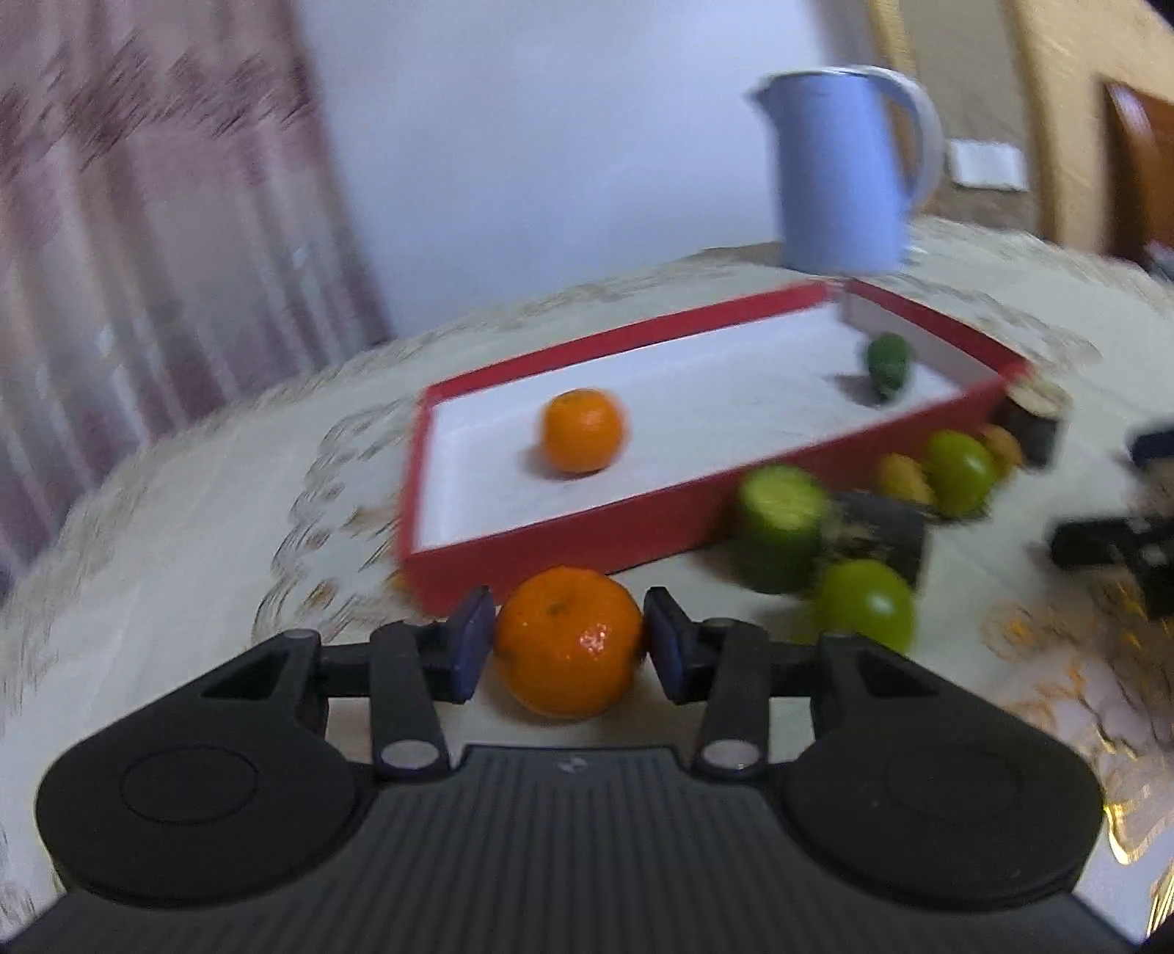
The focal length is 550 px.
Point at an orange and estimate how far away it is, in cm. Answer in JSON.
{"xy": [569, 641], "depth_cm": 12.4}
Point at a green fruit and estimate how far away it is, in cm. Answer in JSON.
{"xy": [866, 597], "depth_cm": 13.0}
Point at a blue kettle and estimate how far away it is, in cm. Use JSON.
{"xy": [845, 197], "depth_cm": 46.3}
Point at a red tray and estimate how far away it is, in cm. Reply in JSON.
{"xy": [735, 385], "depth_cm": 31.8}
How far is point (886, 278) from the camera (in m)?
0.467
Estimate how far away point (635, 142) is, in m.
0.994
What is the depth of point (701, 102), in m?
0.917
